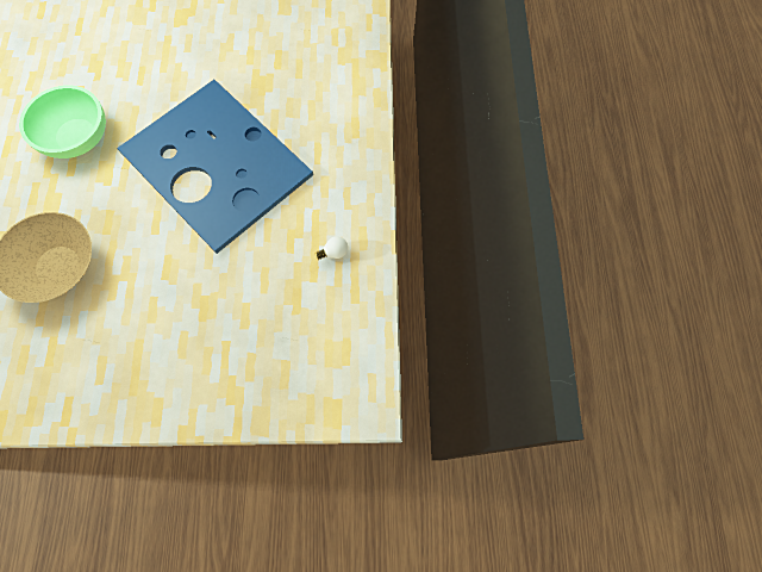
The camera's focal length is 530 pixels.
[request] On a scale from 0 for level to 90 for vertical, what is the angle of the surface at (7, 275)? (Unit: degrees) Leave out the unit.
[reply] 49
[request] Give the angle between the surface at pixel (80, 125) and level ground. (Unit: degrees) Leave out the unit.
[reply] 1
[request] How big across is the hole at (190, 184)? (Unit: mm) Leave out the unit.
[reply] 51
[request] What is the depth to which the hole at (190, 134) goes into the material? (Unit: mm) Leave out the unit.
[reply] 5
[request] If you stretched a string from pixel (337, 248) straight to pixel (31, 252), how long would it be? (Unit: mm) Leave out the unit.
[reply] 363
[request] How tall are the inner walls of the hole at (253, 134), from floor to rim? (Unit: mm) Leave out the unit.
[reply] 8
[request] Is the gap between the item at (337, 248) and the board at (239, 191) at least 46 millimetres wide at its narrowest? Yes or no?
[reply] yes
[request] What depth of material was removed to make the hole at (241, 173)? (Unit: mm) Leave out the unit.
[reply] 4
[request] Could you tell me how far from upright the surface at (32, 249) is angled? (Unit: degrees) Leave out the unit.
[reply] 46
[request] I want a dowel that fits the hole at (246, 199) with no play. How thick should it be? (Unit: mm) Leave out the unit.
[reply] 34
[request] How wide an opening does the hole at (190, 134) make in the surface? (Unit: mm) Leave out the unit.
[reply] 14
